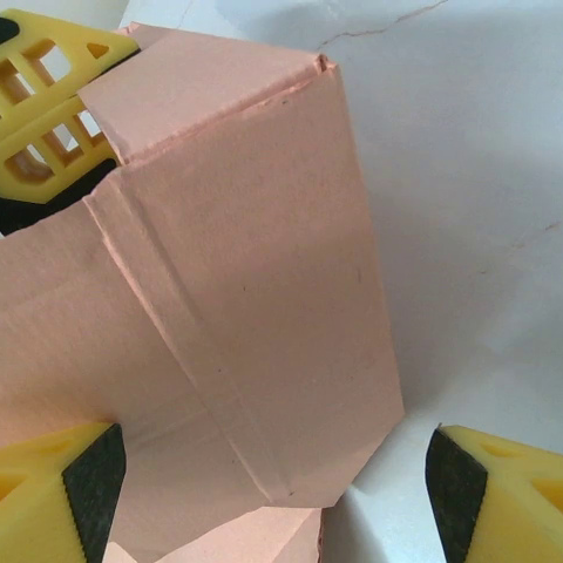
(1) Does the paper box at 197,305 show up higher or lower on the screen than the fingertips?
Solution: higher
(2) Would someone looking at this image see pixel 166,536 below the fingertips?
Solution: yes
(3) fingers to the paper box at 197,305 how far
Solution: 34 millimetres
